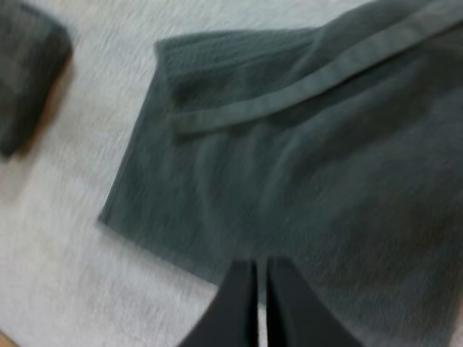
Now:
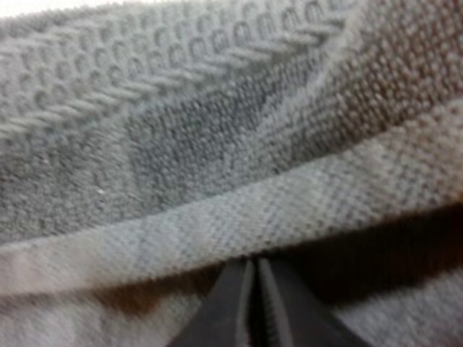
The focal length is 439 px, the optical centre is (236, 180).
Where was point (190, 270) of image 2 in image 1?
[259, 116]
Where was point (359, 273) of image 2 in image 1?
[316, 110]
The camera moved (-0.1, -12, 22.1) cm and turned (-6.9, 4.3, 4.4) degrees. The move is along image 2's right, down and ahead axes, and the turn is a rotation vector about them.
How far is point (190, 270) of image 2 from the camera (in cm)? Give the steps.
In image 1: (259, 116)
Lens distortion: small
With the camera's turn undone = (259, 116) rotated by (6.9, -4.3, -4.4) degrees = (219, 61)
Shift in y = 61 − 270 = -209 px
Pixels from centre = 61 − 180 = -119 px
Depth = (focal length × move down − pixels from centre × move ahead) / shift = (439 × (-12) − (-119) × 22.1) / (-209) = (-5268 − (-2629.9)) / (-209) = -2638.1 / (-209) = 12.6 cm
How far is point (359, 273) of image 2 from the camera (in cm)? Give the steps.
In image 1: (316, 110)
Lens distortion: small
With the camera's turn undone = (316, 110) rotated by (6.9, -4.3, -4.4) degrees = (276, 51)
Shift in y = 51 − 273 = -222 px
Pixels from centre = 51 − 180 = -129 px
Depth = (focal length × move down − pixels from centre × move ahead) / shift = (439 × (-12) − (-129) × 22.1) / (-222) = (-5268 − (-2850.9)) / (-222) = -2417.1 / (-222) = 10.9 cm
